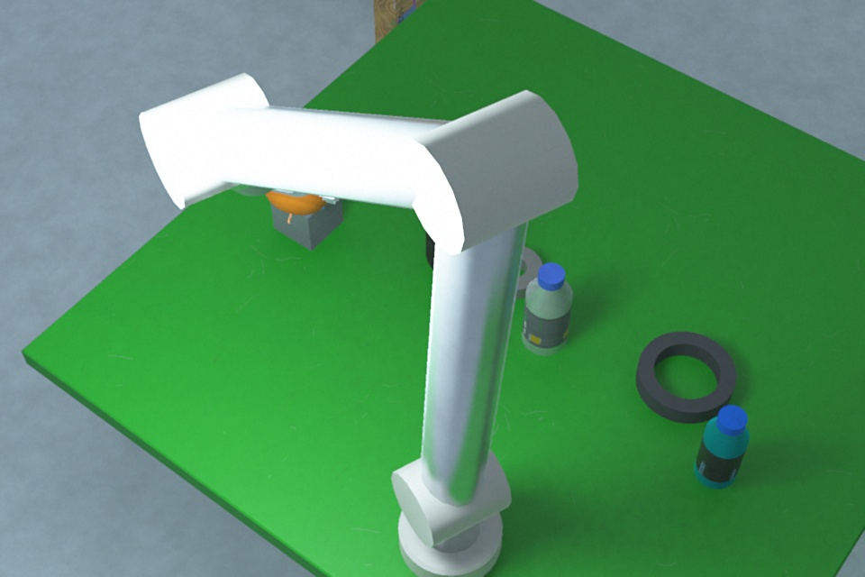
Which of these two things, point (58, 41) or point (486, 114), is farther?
point (58, 41)

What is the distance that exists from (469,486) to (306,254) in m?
0.500

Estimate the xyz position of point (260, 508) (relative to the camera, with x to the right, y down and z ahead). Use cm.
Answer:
(-18.6, 23.8, 142.6)

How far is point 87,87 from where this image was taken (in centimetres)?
315.0

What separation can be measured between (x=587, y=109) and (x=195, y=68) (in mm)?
1629

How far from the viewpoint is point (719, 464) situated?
139.8 cm

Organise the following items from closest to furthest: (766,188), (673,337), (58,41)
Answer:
(673,337)
(766,188)
(58,41)

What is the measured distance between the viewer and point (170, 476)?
250.6cm

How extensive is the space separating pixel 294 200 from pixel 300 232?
296mm

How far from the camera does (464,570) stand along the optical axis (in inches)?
52.94

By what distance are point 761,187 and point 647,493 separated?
48.7cm

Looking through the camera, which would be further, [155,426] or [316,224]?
[316,224]

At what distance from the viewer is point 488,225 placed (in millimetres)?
859

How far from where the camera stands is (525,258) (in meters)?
1.612

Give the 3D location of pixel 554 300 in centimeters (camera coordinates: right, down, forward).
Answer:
(13.7, 1.4, 147.3)

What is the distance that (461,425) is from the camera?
1.129 m

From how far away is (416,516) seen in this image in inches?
50.86
